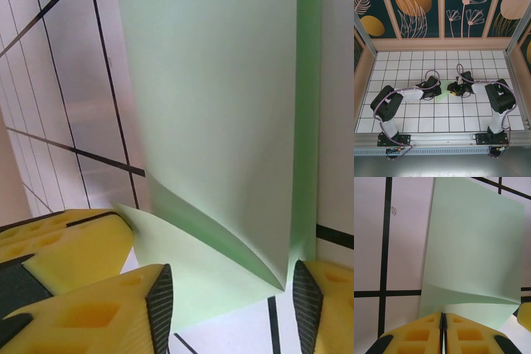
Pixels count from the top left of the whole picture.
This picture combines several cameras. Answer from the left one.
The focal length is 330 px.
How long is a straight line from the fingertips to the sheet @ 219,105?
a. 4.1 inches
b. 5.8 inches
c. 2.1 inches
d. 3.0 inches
c
